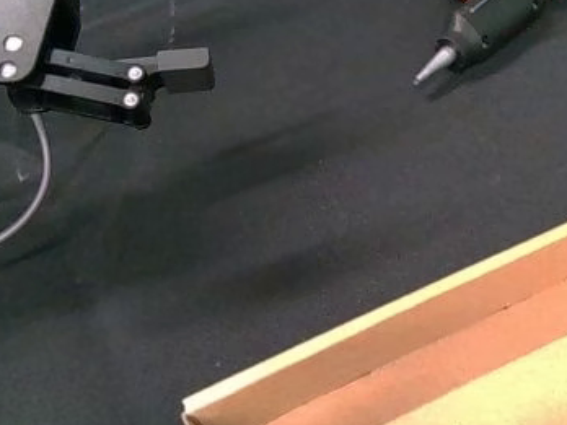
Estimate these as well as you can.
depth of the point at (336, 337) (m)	0.225
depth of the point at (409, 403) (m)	0.245
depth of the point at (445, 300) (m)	0.234
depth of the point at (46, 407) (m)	0.266
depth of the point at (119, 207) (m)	0.318
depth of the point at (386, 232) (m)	0.291
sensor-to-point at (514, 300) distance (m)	0.257
